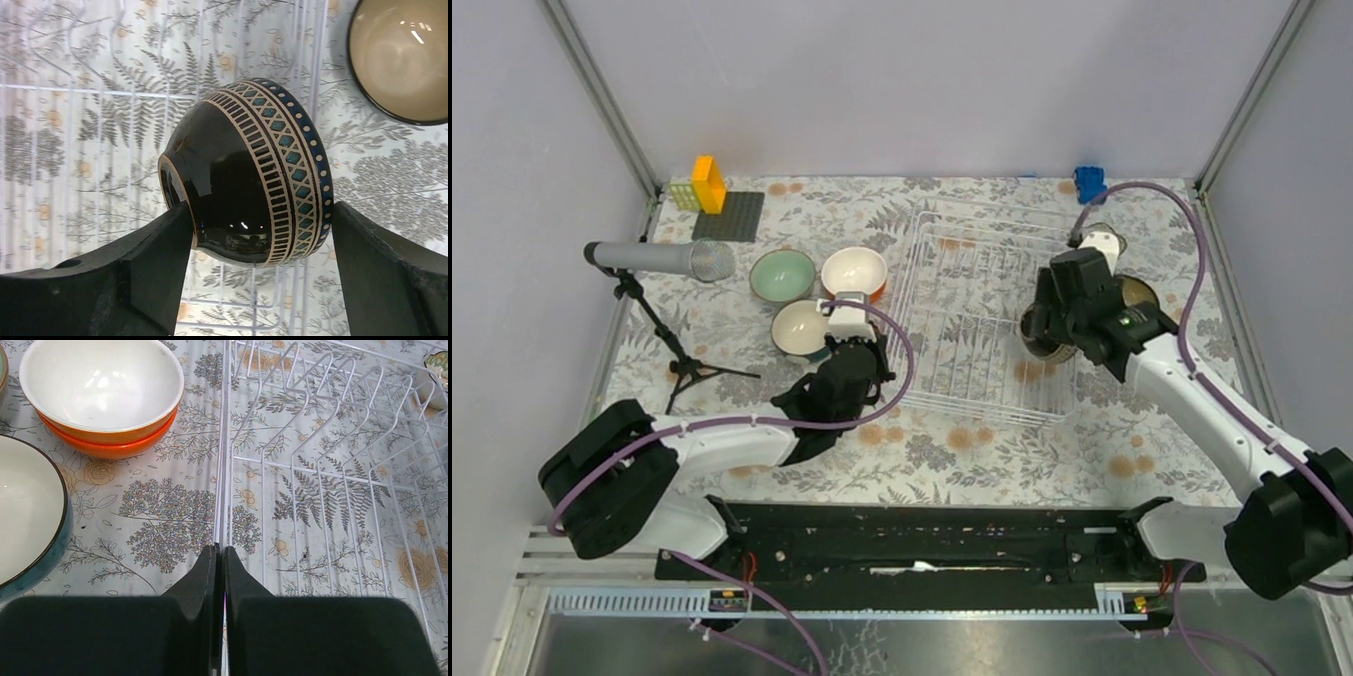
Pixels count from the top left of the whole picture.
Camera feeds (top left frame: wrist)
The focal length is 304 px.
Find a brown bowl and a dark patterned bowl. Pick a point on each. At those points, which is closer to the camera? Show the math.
Brown bowl: pixel (430, 55), depth ~ 26.7 cm
Dark patterned bowl: pixel (250, 175), depth ~ 12.7 cm
Depths: 12.7 < 26.7
Answer: dark patterned bowl
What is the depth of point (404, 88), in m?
0.282
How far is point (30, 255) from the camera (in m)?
0.312
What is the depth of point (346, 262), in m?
0.123
